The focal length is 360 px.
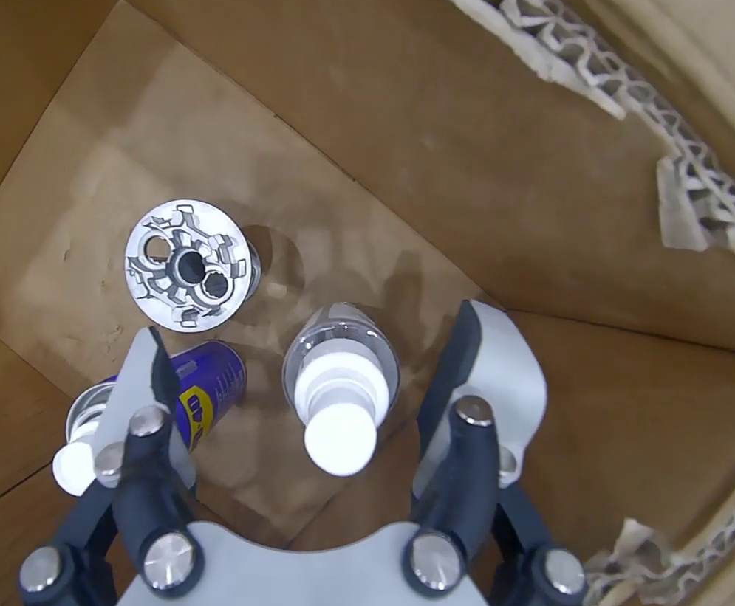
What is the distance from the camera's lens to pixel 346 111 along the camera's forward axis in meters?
0.139

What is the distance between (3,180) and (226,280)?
0.185 metres

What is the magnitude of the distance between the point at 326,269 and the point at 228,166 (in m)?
0.085

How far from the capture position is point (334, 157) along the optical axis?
19.9cm

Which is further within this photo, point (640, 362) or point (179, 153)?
point (179, 153)

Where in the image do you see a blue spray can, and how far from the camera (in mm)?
(212,384), 168 mm

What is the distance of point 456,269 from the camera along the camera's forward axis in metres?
0.218

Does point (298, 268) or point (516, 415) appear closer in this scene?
point (516, 415)

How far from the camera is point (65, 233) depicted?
0.645ft

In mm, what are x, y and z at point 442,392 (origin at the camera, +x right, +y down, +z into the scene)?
(19, 24, 95)

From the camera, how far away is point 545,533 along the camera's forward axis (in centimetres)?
8.0

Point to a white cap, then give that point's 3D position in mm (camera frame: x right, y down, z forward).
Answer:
[337,384], at (-8, 22, 91)

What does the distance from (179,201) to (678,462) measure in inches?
7.41

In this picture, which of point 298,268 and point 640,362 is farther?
point 298,268

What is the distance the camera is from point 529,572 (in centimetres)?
7.2

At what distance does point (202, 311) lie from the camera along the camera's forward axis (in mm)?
157

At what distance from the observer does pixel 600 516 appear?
0.098 metres

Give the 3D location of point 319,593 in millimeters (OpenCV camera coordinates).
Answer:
(-7, 45, 53)

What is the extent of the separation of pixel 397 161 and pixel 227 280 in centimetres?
9.0
